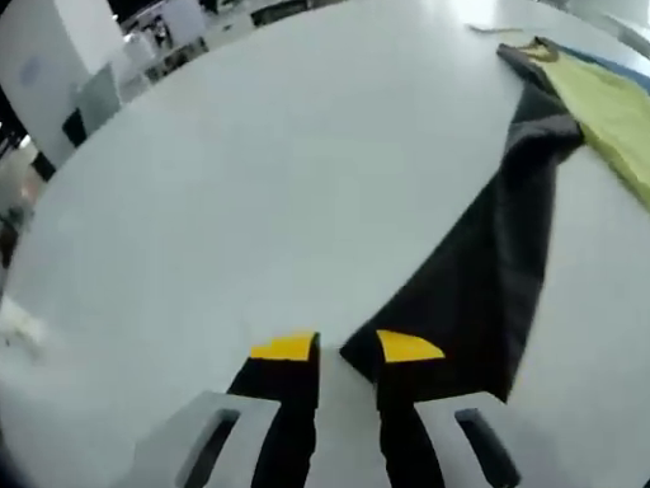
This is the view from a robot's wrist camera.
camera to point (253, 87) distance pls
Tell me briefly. Point (253, 87) sits about 13.4 in away.
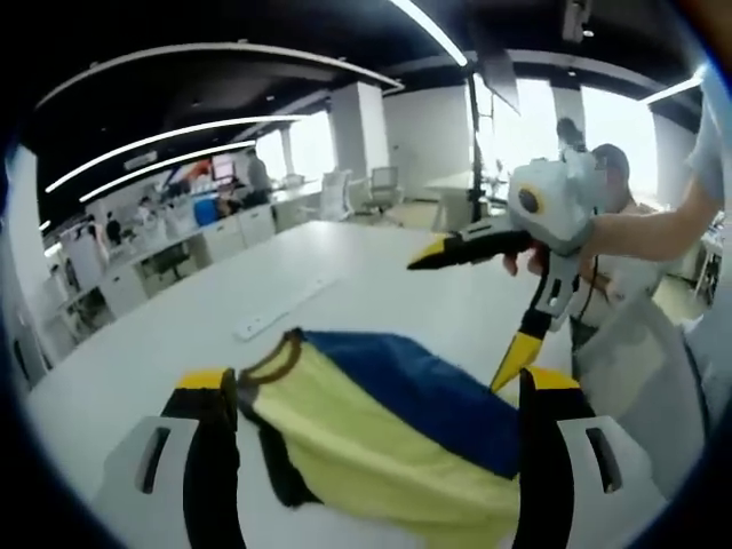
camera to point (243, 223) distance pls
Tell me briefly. Point (243, 223) sits about 84.4 in away.
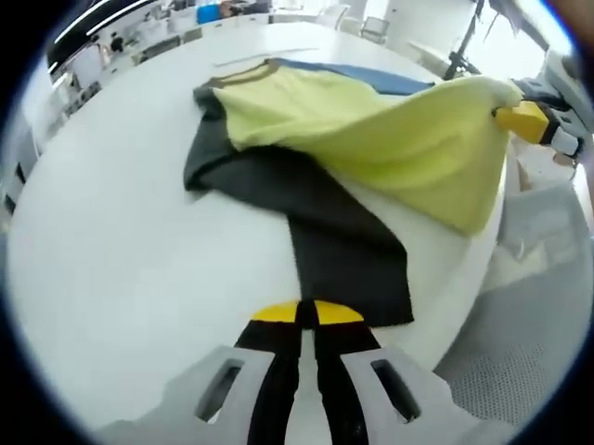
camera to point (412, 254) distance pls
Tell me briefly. Point (412, 254) sits about 5.9 in away.
